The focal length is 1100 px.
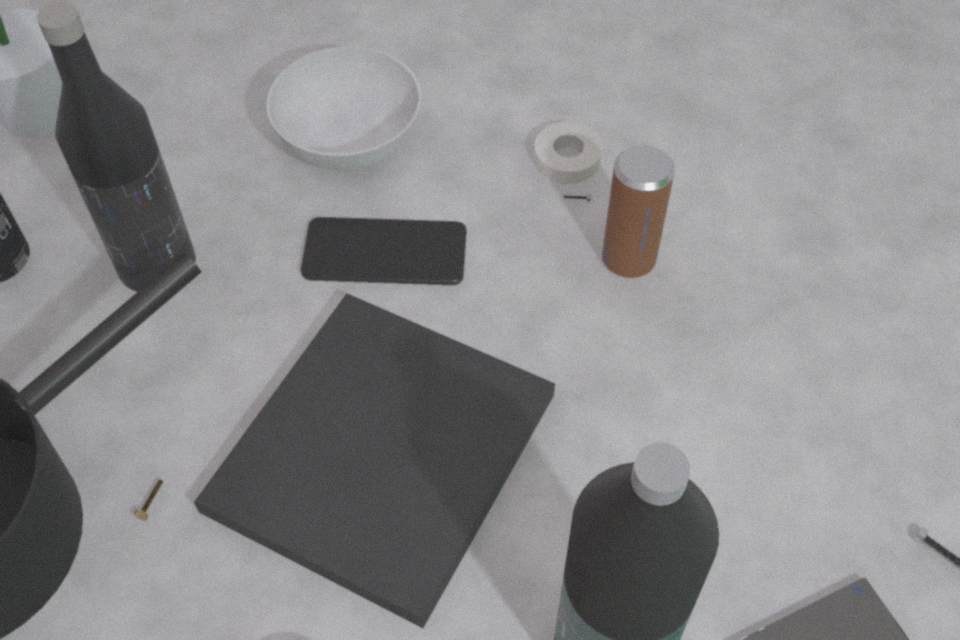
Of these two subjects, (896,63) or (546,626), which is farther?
(896,63)

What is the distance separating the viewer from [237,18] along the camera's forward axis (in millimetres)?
1273

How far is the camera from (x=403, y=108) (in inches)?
45.41

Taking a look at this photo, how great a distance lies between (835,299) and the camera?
104.0 cm

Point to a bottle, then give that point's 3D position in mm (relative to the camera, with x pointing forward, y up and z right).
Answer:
[113,157], at (900, 133, -299)

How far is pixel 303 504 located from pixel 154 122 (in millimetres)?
500

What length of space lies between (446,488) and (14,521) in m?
0.327

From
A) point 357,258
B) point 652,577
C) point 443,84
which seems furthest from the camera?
point 443,84

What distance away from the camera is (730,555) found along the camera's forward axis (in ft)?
2.935

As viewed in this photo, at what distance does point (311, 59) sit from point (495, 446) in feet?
1.567

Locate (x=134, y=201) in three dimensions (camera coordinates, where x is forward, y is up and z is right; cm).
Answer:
(94.6, 10.2, -29.6)

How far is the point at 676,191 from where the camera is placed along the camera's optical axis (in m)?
1.118

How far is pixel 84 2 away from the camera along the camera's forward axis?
129.1cm

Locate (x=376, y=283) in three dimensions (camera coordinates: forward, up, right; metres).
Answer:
(1.054, 0.035, -0.099)

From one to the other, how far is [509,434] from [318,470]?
0.163 meters

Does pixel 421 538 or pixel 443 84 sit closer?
pixel 421 538

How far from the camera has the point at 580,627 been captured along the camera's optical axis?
71.9 cm

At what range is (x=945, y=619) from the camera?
863 millimetres
